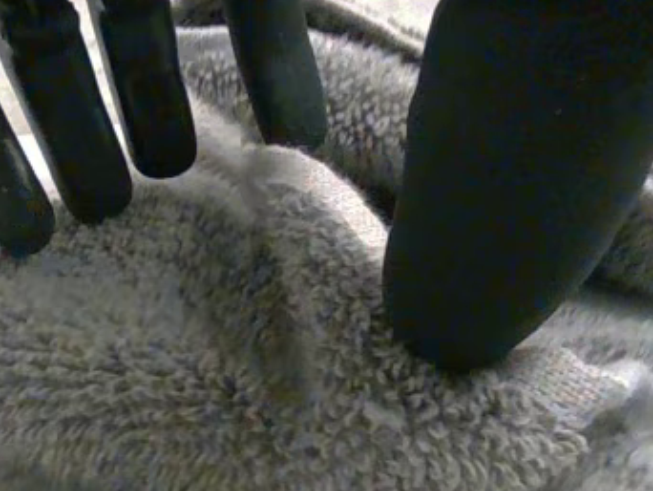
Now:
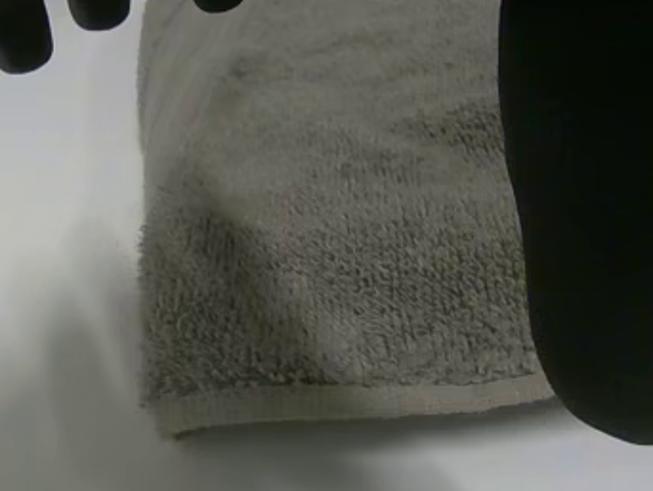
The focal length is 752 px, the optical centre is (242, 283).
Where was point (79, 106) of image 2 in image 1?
out of view
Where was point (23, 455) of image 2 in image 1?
out of view
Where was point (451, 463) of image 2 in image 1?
out of view
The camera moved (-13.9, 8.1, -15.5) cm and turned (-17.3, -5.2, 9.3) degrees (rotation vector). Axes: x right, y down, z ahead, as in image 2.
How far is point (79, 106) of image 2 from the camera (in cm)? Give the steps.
Same point in image 1: out of view, so can't triangulate
Depth: about 39.3 cm
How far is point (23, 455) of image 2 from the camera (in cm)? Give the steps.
Same point in image 1: out of view, so can't triangulate
Depth: about 20.2 cm
